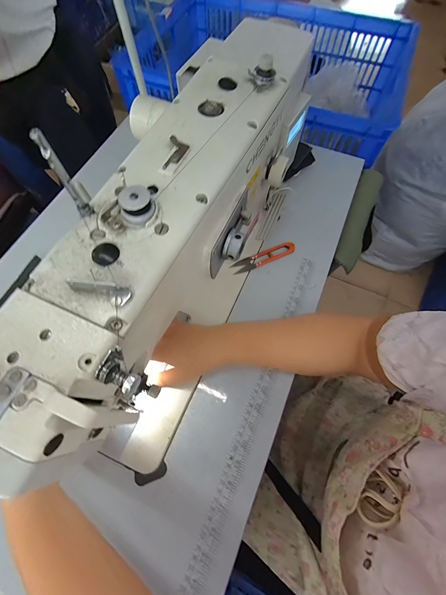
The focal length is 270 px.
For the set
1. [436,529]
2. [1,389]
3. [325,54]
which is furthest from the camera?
[325,54]

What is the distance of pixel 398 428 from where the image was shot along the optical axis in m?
0.28

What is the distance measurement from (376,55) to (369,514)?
3.426 feet

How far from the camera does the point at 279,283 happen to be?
1.493 feet

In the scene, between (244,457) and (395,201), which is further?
(395,201)

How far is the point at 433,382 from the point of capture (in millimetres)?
267

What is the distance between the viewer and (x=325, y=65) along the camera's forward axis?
0.81m

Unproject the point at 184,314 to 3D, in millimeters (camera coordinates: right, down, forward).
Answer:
(-61, 27, 430)

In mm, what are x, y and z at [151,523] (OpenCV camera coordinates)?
(-88, 277, 329)

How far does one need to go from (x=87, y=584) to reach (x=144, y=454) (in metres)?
0.12

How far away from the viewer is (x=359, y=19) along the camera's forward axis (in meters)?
0.75

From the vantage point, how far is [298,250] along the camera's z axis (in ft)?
1.56

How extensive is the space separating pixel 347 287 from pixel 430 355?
1093 mm

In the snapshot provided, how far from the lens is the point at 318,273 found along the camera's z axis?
465 mm

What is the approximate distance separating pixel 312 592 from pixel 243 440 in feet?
0.92

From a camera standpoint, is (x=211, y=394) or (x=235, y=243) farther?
(x=211, y=394)

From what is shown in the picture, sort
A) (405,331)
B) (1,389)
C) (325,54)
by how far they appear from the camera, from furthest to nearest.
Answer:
(325,54)
(405,331)
(1,389)

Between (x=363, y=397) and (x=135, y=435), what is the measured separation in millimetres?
430

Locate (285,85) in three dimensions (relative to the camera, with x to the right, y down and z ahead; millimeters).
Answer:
(70, -240, 303)

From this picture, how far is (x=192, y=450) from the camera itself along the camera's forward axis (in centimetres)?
35.5

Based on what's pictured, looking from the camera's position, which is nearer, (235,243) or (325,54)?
(235,243)

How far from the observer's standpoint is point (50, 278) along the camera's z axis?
0.666ft

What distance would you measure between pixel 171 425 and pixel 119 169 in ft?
1.05
